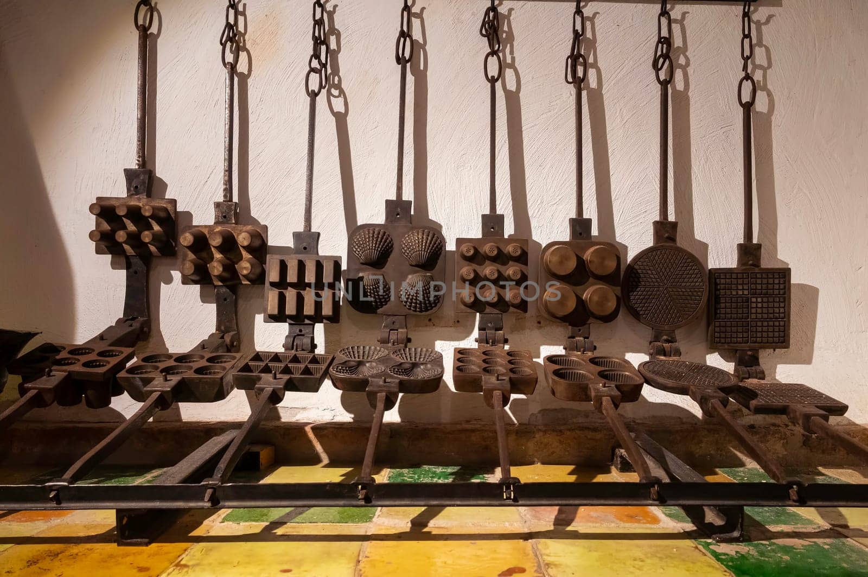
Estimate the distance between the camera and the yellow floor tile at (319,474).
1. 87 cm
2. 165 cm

1.

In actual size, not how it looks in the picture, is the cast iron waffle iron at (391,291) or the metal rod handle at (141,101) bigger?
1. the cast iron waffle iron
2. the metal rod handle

1.

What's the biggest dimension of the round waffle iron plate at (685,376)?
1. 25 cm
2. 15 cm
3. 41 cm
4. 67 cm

2.

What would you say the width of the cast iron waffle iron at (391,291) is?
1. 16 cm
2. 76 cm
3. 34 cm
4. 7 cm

1.

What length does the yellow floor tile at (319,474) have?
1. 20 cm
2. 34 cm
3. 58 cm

1.

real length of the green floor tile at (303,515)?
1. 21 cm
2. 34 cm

1.

